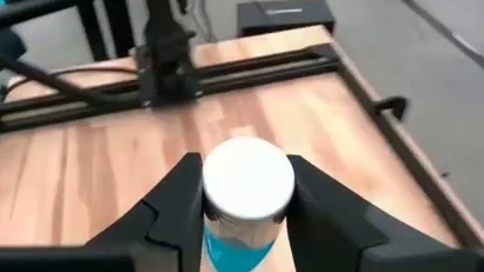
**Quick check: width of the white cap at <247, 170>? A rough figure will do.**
2cm

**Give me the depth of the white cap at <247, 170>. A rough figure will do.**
9cm

